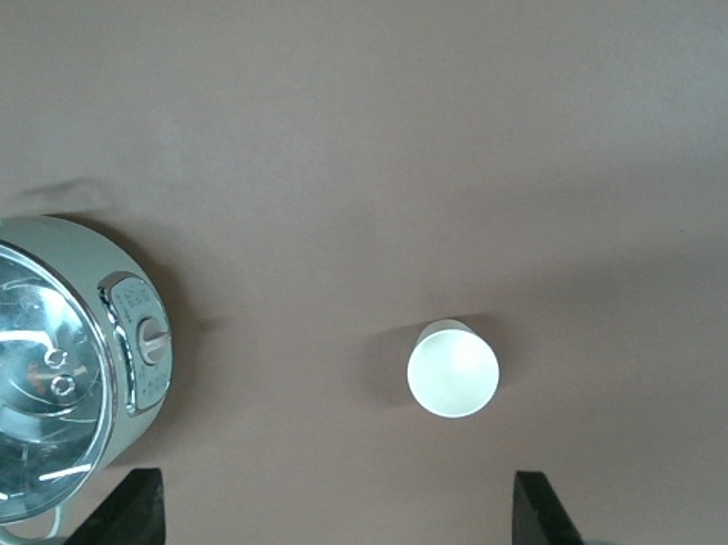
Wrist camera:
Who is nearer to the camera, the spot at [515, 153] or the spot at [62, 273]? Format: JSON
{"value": "spot at [62, 273]"}
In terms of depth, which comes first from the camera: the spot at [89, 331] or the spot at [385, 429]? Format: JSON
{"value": "spot at [89, 331]"}
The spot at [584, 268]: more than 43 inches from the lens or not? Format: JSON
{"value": false}
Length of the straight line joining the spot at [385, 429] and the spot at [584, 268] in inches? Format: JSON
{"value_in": 9.9}
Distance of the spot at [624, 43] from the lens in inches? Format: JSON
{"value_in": 20.8}
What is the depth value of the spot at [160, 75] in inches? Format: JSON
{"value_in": 21.9}
